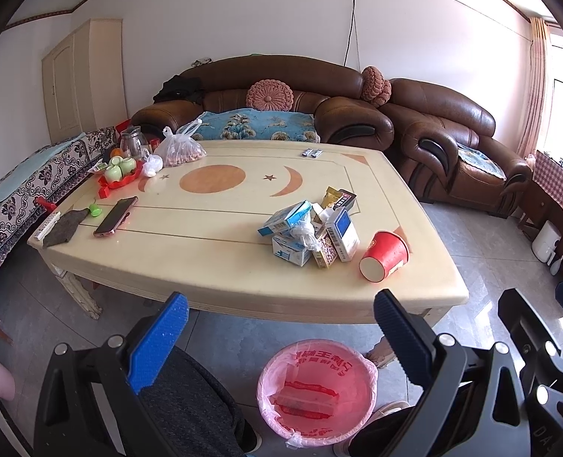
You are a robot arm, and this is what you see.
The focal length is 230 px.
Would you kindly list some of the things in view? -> Table, sofa, armchair, cushions, cartons, plastic bag, basin, cabinet
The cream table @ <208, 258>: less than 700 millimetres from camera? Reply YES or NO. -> YES
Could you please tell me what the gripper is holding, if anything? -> Nothing
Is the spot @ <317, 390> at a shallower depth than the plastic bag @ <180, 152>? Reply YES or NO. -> YES
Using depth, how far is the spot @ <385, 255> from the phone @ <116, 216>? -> 635 millimetres
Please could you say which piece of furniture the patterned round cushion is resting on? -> The brown sofa
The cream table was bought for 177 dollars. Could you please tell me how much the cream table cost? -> The cream table cost 177 dollars.
